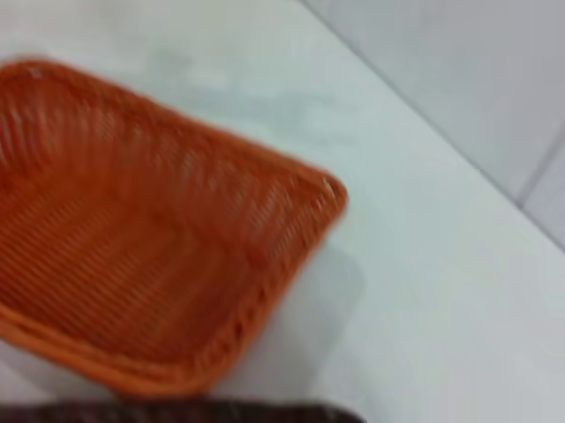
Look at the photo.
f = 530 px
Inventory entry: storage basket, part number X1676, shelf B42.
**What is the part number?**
X1676

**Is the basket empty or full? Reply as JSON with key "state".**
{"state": "empty"}

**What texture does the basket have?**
Woven, wicker-like

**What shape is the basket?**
It is roughly rectangular with rounded corners.

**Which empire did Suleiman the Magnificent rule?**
The Ottoman Empire

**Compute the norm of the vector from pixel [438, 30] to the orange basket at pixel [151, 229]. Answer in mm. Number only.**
370

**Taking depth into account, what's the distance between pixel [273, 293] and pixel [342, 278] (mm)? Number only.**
152

